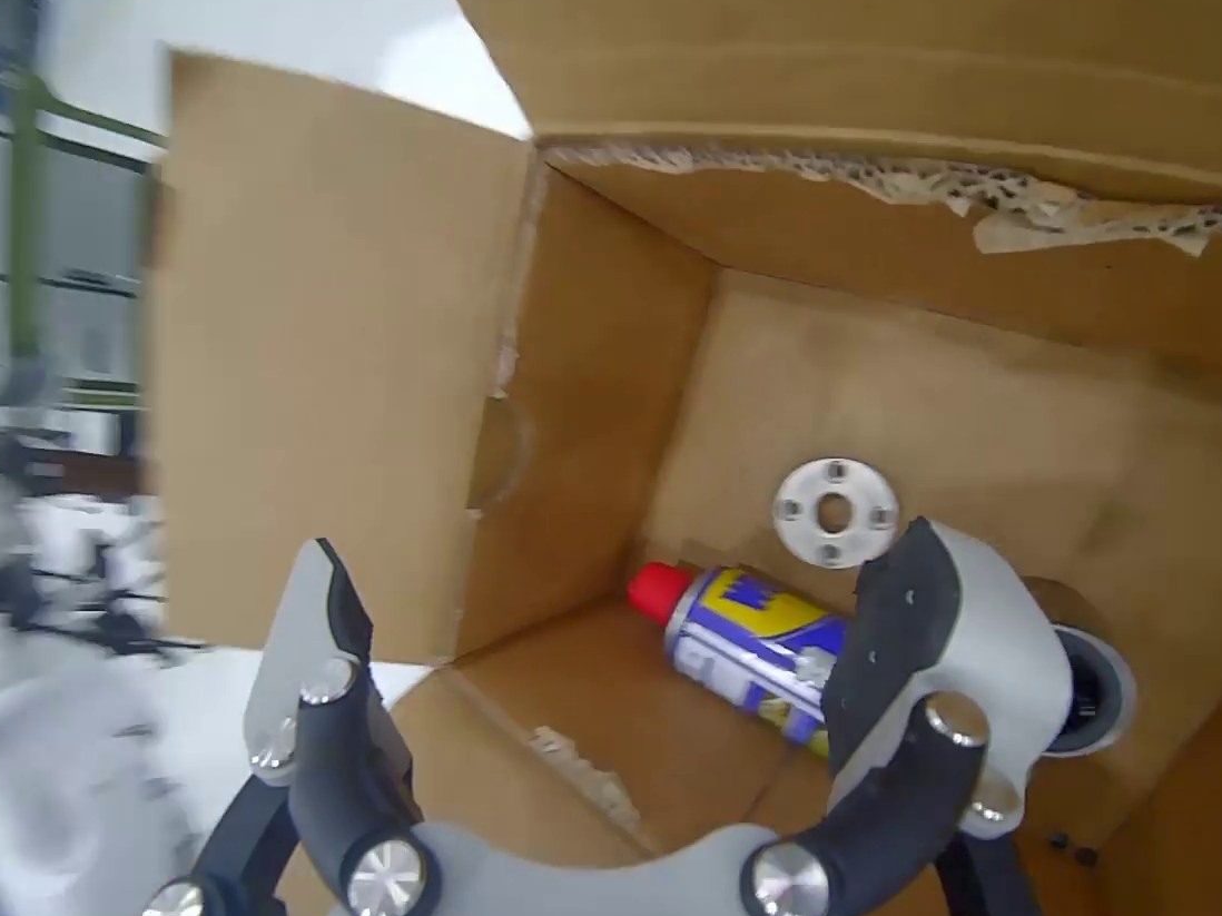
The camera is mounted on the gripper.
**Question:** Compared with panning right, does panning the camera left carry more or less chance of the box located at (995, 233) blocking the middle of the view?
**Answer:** less

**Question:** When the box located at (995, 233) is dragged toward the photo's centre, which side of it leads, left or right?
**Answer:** left

